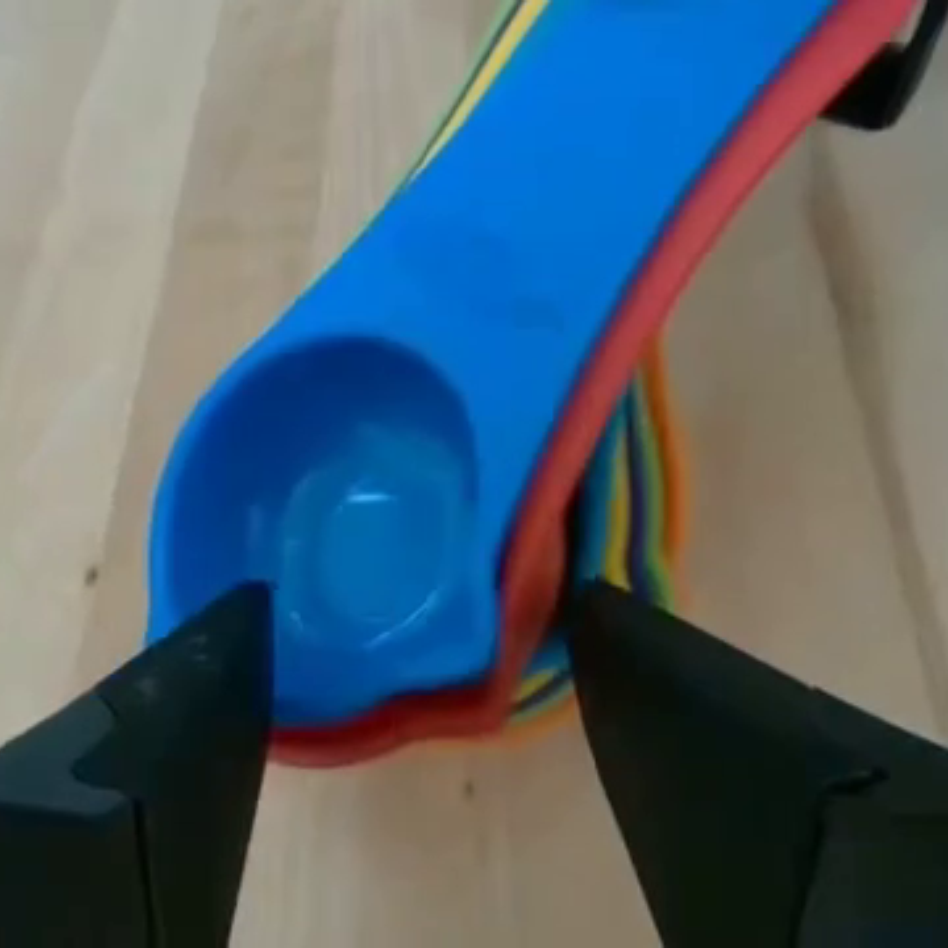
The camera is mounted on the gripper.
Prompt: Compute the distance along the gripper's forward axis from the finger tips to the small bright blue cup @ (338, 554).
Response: approximately 8 millimetres

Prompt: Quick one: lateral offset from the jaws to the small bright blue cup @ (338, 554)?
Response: left: 12 millimetres

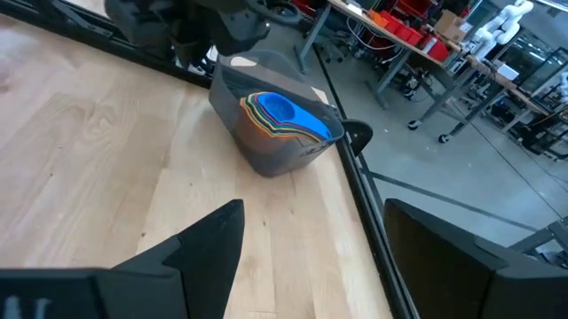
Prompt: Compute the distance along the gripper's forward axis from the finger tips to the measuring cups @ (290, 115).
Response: approximately 298 millimetres

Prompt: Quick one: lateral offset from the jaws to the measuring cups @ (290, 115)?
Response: left: 4 millimetres

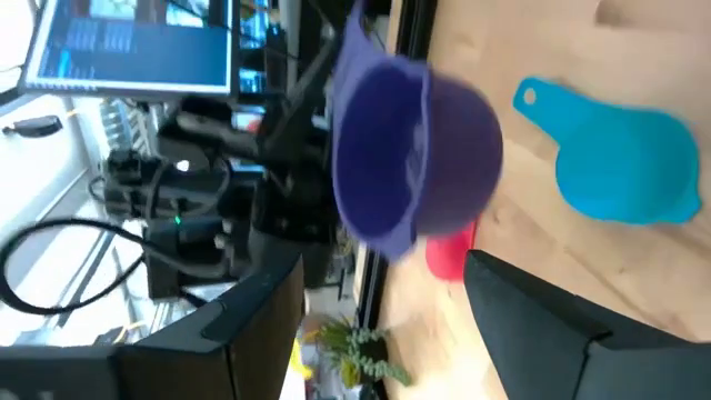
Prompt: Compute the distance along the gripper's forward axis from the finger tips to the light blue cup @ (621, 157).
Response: approximately 80 millimetres

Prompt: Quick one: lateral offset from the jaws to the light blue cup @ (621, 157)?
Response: right: 122 millimetres

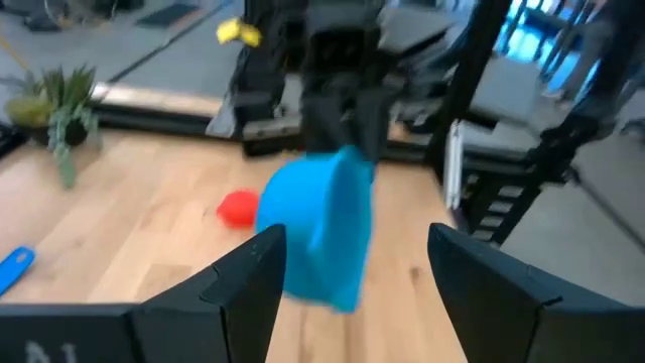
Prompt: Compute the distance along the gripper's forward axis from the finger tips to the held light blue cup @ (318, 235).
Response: approximately 12 millimetres

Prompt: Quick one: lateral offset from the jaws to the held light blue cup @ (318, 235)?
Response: left: 13 millimetres

